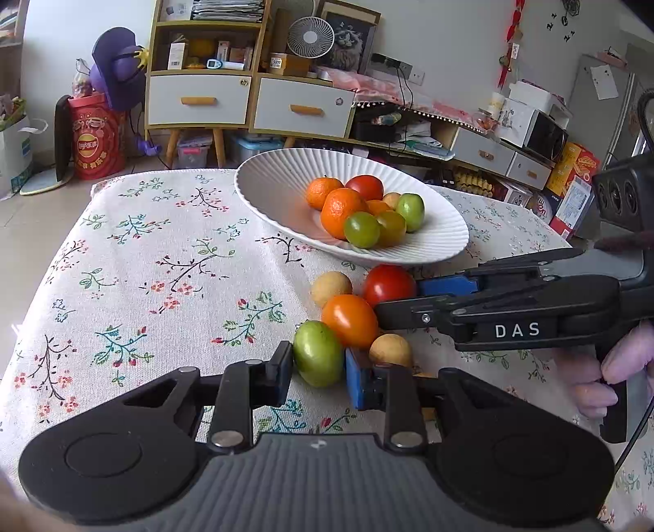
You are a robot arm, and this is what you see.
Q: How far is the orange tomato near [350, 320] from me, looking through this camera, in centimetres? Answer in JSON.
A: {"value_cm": 16.5}
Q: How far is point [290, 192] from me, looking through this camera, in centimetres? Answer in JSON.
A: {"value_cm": 27.6}
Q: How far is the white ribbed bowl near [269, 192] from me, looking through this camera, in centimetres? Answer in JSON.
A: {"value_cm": 25.4}
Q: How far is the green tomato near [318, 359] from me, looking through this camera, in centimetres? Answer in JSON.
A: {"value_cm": 14.4}
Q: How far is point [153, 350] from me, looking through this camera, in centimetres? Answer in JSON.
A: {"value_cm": 14.8}
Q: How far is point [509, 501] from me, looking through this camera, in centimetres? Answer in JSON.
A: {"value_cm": 3.5}
